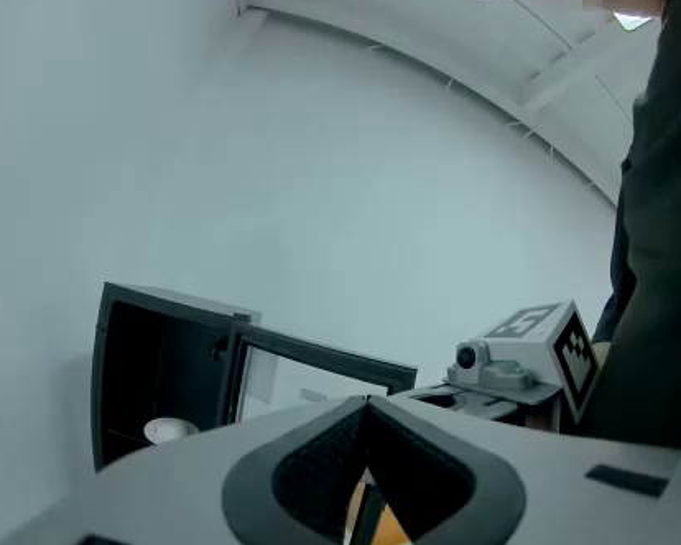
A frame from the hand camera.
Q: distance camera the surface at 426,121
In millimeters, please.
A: Around 1258 mm.
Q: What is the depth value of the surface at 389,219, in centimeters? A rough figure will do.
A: Around 115 cm.
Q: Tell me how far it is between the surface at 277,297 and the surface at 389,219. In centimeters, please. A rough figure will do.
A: Around 62 cm.
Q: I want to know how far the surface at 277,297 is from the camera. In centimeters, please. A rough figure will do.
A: Around 102 cm.
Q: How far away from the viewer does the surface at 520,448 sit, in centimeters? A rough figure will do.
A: Around 5 cm.
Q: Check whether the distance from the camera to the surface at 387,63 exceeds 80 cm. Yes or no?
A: Yes.
